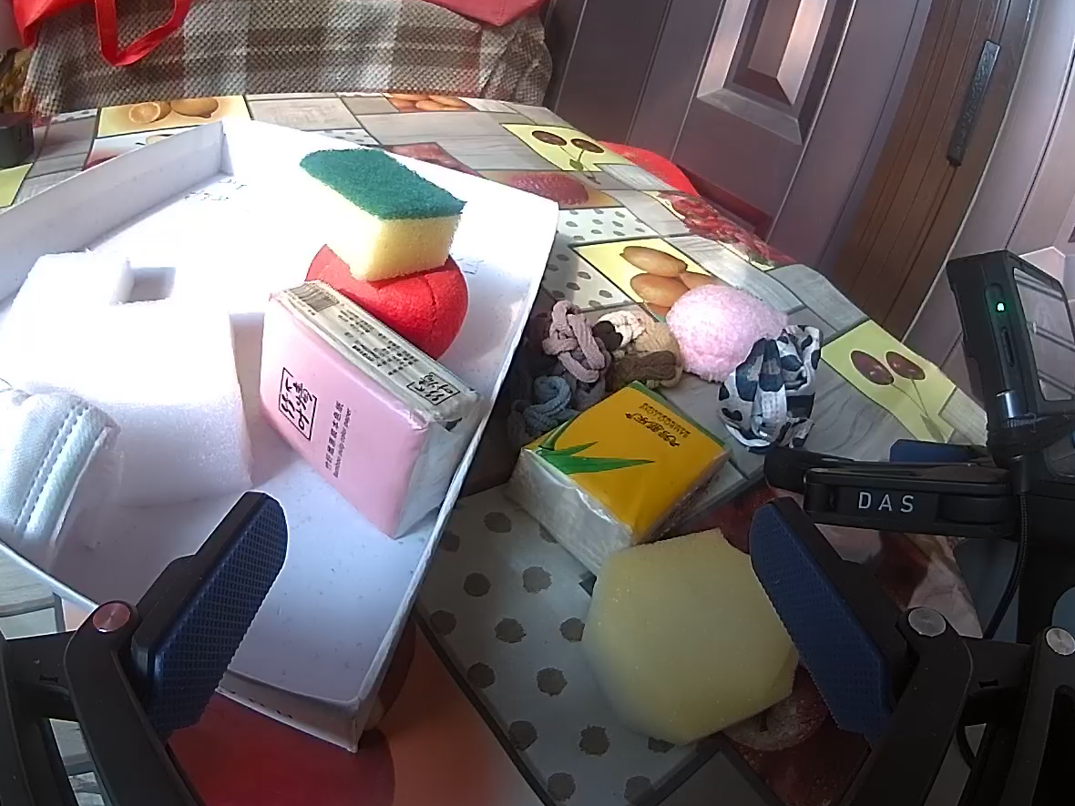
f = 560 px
The breadth of the green-topped yellow sponge at (x=390, y=223) is about 5.0 cm.
The red sponge at (x=425, y=306) is at a depth of 20.2 cm.
In this photo, of the green-topped yellow sponge at (x=390, y=223) and the pink tissue pack at (x=370, y=408), the more distant one is the green-topped yellow sponge.
The distance separating the tray at (x=198, y=211) and the red sponge at (x=425, y=306) is roughly 20.1 cm.
